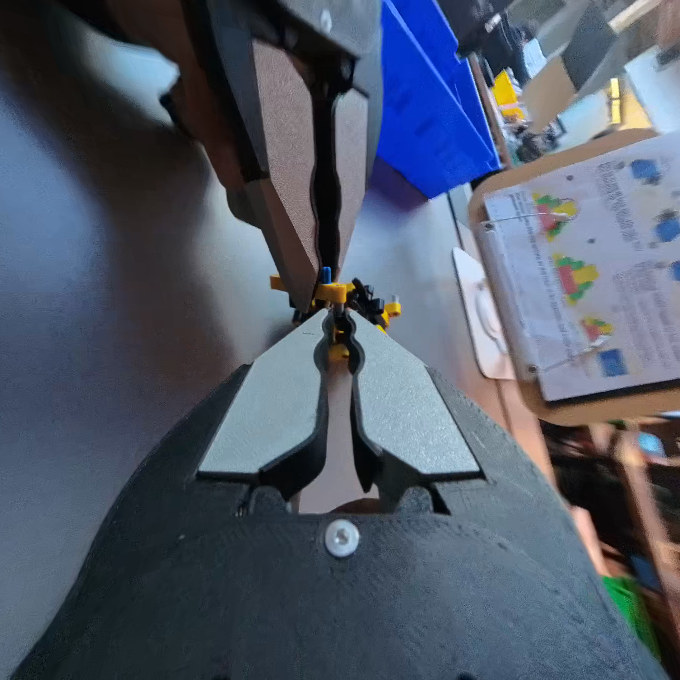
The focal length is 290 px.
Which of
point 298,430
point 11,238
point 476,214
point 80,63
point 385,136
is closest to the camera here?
point 298,430

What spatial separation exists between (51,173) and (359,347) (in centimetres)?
16.3

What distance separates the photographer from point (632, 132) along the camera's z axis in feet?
1.164

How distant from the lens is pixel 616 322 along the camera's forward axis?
0.344 metres

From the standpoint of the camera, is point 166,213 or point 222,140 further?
point 166,213

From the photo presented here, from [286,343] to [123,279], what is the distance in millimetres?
98

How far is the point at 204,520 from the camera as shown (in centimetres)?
5.6

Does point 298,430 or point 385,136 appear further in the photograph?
point 385,136

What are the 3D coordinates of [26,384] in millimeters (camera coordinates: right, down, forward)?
(-118, 17, 110)

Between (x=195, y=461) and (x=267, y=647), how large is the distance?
0.038 metres

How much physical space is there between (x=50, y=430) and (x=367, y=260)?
10.25 inches

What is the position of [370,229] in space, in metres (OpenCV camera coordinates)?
(0.034, -0.121, 0.317)

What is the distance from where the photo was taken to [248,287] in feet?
0.623

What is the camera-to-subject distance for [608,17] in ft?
16.215

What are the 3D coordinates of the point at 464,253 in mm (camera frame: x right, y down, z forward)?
(224, -155, 514)

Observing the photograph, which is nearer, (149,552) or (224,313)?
(149,552)

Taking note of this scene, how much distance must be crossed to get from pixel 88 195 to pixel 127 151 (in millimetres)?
39

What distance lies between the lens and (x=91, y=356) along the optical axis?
0.411 feet

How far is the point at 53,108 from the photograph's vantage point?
0.141 m

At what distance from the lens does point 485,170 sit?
15.98 inches

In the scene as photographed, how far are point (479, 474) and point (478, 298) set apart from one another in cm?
48.5

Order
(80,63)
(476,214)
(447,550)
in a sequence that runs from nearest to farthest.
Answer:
1. (447,550)
2. (80,63)
3. (476,214)

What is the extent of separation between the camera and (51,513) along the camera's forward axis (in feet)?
0.347
